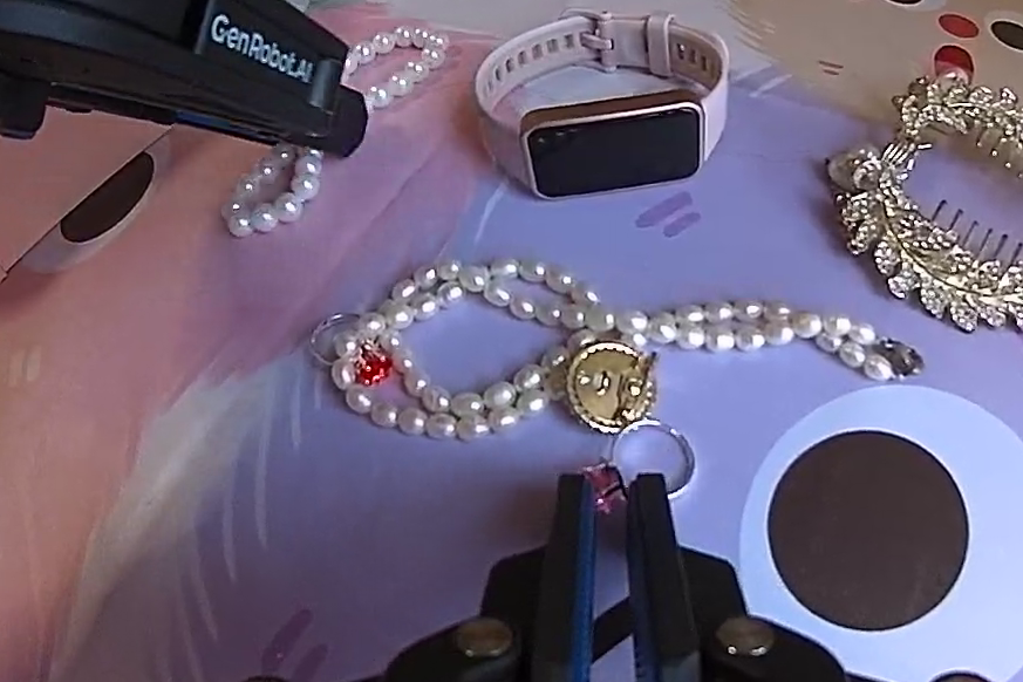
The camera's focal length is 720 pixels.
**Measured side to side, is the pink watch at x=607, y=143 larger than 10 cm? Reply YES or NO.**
NO

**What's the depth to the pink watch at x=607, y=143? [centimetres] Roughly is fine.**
About 16 cm

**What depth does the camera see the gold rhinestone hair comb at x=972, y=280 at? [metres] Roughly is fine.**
About 0.15 m

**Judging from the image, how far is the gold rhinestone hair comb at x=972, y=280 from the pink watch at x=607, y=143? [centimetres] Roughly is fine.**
About 9 cm

